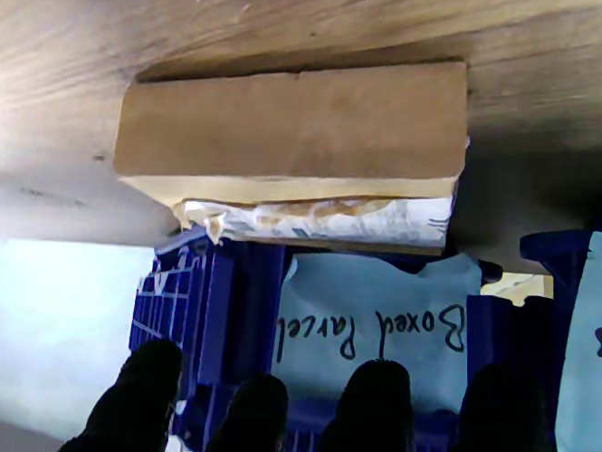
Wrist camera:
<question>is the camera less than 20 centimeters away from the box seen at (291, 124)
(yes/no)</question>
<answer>yes</answer>
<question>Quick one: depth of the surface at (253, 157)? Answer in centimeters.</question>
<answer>~14.3 centimeters</answer>
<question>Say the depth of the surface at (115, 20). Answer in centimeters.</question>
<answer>~12.4 centimeters</answer>
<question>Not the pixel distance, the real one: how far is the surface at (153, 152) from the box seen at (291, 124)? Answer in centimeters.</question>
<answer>~4.6 centimeters</answer>
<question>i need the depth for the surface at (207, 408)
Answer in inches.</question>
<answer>~10.5 inches</answer>
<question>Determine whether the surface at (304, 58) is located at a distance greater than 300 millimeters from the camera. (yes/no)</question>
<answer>no</answer>
